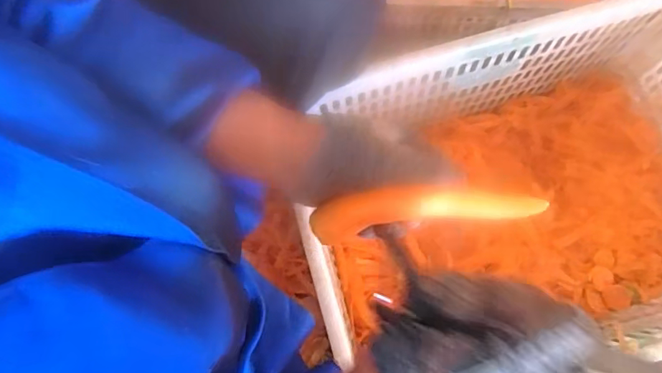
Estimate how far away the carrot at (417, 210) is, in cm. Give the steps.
Edge pixels: (311, 230), (545, 198)
True size: about 18.0 cm
Size in the image = sqrt((545 - 311)^2 + (230 - 198)^2) = 236 px
Focal length: about 500 px
Distance from the camera = focal length * true size / size in the image = 500 * 18.0 / 236 = 38.1 cm
